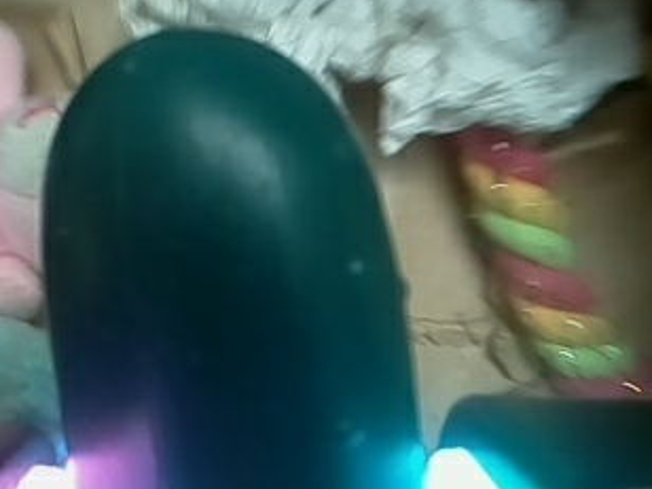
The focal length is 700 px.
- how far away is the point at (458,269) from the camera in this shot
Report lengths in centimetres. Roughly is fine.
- about 17 cm
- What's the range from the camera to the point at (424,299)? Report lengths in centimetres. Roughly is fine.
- about 17 cm
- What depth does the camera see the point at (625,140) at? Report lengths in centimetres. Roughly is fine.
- about 17 cm
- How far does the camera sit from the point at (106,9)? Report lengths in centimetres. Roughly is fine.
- about 14 cm
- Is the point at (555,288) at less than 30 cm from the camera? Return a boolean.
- true
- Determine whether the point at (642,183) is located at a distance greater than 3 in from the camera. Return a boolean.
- true
